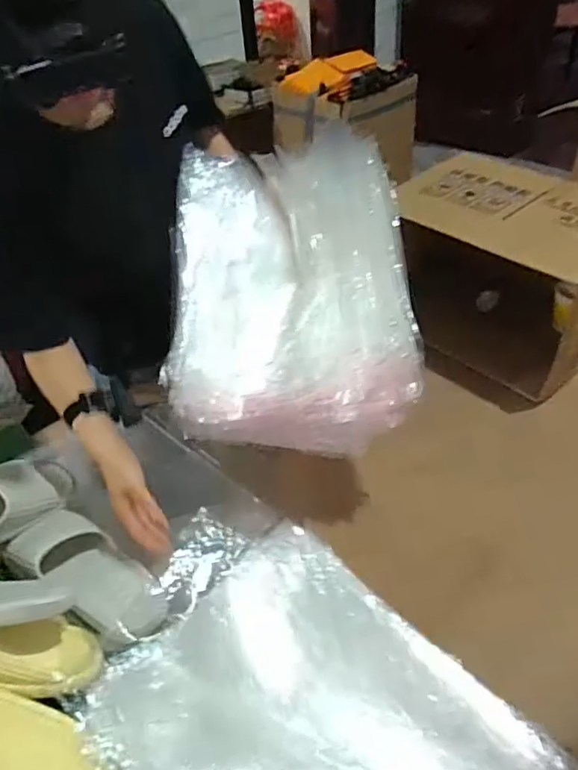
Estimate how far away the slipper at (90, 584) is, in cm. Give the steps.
Opposite edges: (24, 529), (158, 630)
Physical span parallel to the image plane ≈ 22.1 cm
Span in the image = √((158 − 24)² + (630 − 529)²) = 168 px
Focal length ≈ 590 px
Distance = focal length × physical span ÷ span in the image = 590 × 22.1 ÷ 168 = 77.6 cm
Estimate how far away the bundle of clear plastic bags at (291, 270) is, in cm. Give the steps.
Opposite edges: (336, 126), (336, 456)
Physical span parallel to the image plane ≈ 44.9 cm
Span in the image = 456 − 126 = 330 px
Distance = focal length × physical span ÷ span in the image = 590 × 44.9 ÷ 330 = 80.3 cm
